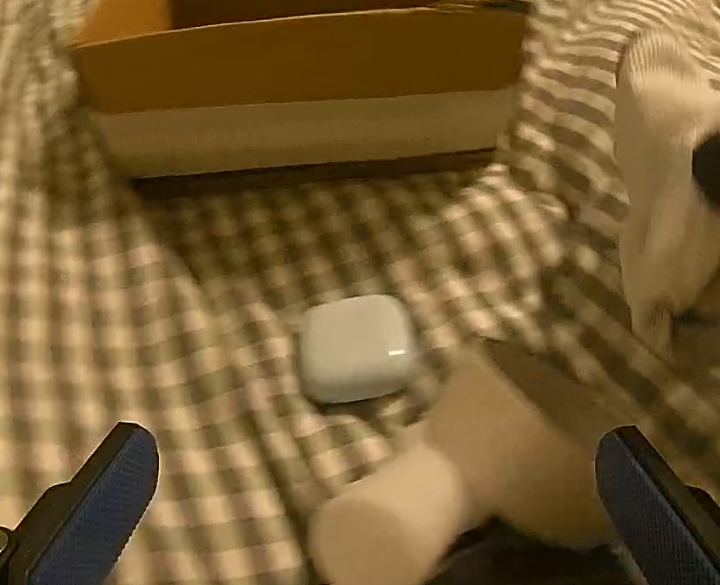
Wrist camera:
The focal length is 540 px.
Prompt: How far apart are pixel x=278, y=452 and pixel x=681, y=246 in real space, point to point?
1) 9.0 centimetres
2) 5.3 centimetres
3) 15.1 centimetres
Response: 3)

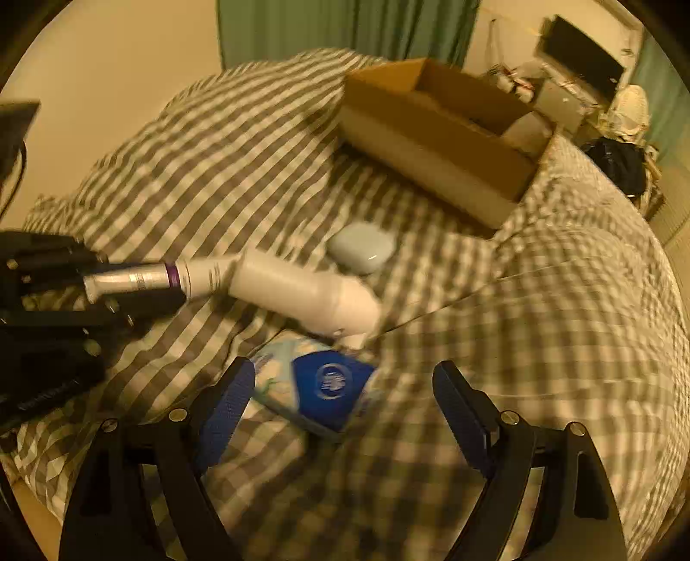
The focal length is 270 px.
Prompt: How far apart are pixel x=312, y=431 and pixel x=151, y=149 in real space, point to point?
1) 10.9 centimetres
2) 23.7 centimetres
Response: 2)

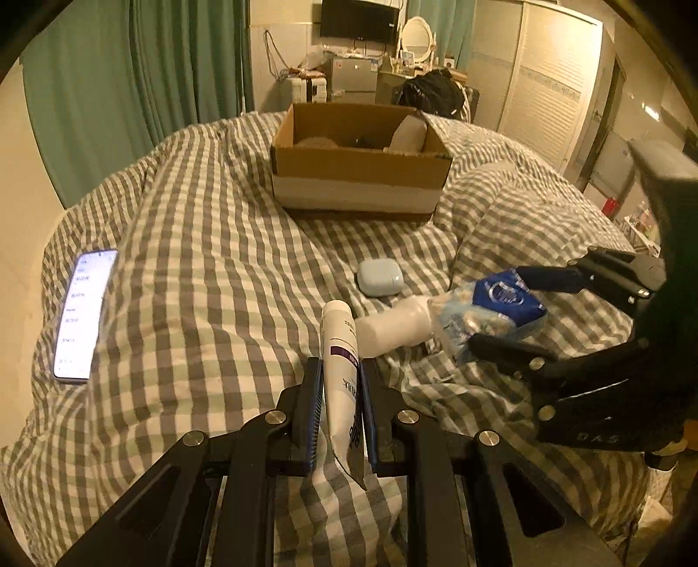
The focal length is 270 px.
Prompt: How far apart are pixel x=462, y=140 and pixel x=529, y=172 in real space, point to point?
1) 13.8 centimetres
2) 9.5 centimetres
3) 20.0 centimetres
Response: 3)

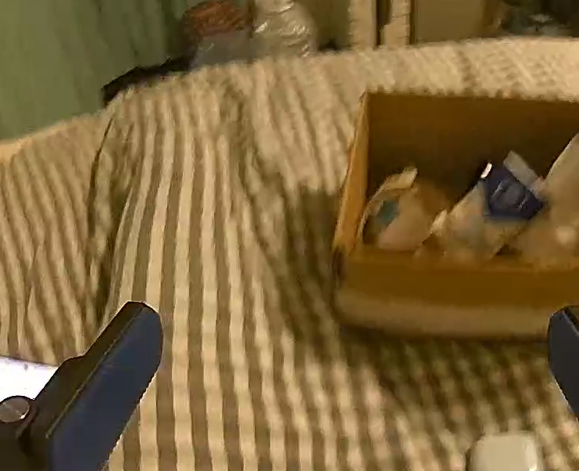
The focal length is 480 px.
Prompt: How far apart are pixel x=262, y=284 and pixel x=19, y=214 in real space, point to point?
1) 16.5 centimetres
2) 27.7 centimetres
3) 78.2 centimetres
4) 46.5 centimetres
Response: 2)

